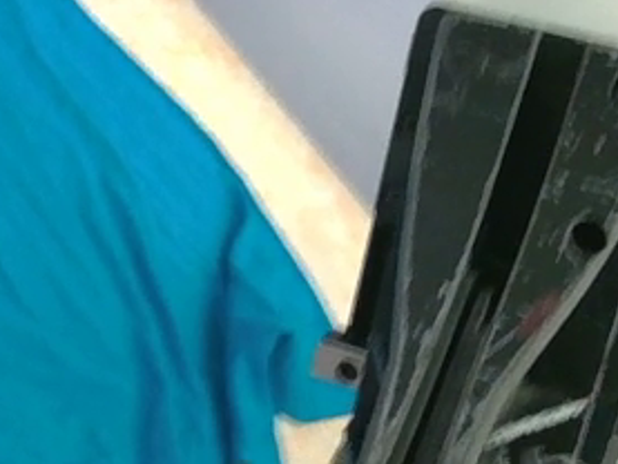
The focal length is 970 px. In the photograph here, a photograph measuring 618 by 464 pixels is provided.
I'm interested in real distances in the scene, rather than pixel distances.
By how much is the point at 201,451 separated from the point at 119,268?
11.5 cm

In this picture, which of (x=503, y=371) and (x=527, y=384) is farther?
(x=527, y=384)

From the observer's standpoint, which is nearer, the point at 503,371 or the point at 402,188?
the point at 503,371

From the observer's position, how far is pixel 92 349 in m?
0.50

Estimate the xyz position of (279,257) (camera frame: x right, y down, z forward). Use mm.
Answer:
(-18, 19, 674)

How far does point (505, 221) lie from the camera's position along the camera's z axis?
194 mm

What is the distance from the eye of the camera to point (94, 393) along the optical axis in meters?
0.49

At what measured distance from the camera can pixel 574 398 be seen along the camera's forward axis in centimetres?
20.7

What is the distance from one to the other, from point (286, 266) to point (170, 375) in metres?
0.17

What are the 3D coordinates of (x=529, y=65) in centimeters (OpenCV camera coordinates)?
(4.6, -3.4, 20.1)

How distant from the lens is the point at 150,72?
27.60 inches

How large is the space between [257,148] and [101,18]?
14.3 centimetres

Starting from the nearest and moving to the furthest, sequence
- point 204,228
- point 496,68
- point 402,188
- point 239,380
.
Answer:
point 496,68 → point 402,188 → point 239,380 → point 204,228

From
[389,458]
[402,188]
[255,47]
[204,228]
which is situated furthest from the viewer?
[255,47]

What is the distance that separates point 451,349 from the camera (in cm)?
17.9

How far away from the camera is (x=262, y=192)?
0.72 meters

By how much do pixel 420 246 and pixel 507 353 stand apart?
0.097ft

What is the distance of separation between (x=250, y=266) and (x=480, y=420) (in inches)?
18.63

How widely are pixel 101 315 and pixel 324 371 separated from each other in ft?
0.98

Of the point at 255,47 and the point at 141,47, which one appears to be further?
the point at 255,47

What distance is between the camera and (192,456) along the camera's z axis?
0.50m

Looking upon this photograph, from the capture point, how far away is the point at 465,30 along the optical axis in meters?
0.21

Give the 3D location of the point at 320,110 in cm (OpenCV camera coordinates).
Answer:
(1.2, -10.4, 87.3)
